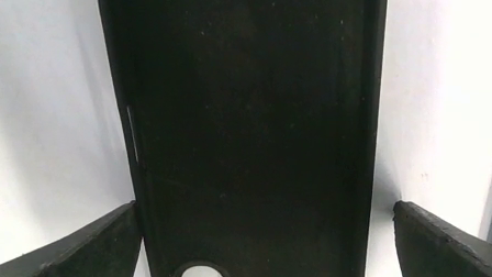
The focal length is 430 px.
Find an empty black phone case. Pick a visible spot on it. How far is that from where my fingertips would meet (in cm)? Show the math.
Where the fingertips would meet: at (266, 210), depth ~ 14.9 cm
Empty black phone case: at (246, 145), depth ~ 12.6 cm
Ahead = object depth - fingertip depth = 12.6 - 14.9 = -2.3 cm
Right of the fingertips ~ -0.6 cm
Down from the fingertips ~ -2.2 cm
Total distance = sqrt(ahead**2 + right**2 + down**2) = sqrt((-2.3)**2 + (-0.6)**2 + (-2.2)**2) = 3.2 cm
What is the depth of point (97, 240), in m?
0.113
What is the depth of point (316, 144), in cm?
12.6
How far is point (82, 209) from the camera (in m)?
0.145
